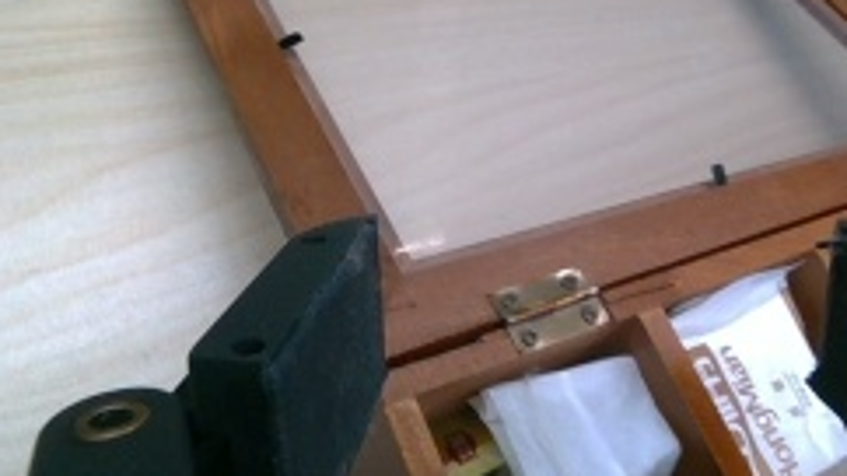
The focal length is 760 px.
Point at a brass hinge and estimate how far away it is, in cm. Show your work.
Location: (551, 309)
Edges: (540, 283), (561, 338)
Size in the image = sqrt((561 - 540)^2 + (338 - 283)^2) = 59 px
Actual size ≈ 1.3 cm
Depth = focal length * actual size / size in the image = 760 * 1.3 / 59 = 16.7 cm
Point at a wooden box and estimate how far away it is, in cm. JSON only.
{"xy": [551, 68], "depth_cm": 27.7}
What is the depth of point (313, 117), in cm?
18.3
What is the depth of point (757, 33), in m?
0.340
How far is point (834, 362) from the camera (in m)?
0.096
